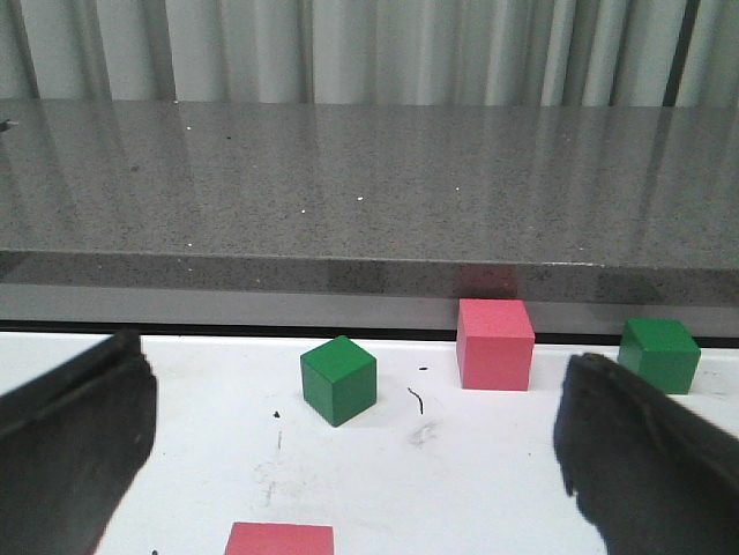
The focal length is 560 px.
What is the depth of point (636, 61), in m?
1.050
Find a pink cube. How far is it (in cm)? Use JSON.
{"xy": [493, 330], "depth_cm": 49.9}
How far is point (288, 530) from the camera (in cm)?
32.7
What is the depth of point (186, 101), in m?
1.126
